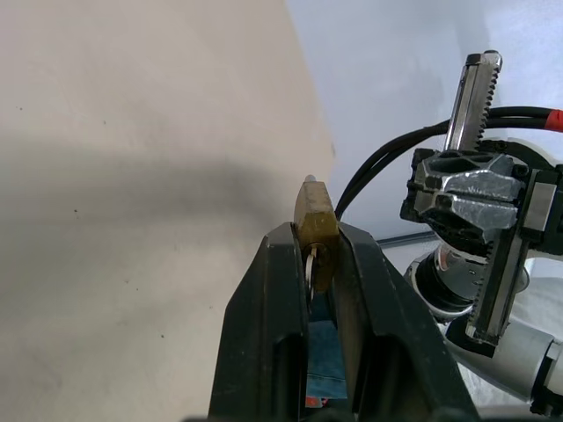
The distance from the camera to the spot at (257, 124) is 33 cm.
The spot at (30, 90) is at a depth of 13 cm.
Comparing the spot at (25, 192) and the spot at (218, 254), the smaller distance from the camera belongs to the spot at (25, 192).
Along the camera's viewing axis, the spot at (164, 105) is 20 cm out.
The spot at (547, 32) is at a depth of 64 cm.
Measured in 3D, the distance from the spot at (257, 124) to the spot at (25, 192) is 23 cm.
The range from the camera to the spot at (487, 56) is 14 cm.
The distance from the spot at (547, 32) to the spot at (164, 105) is 76 cm.
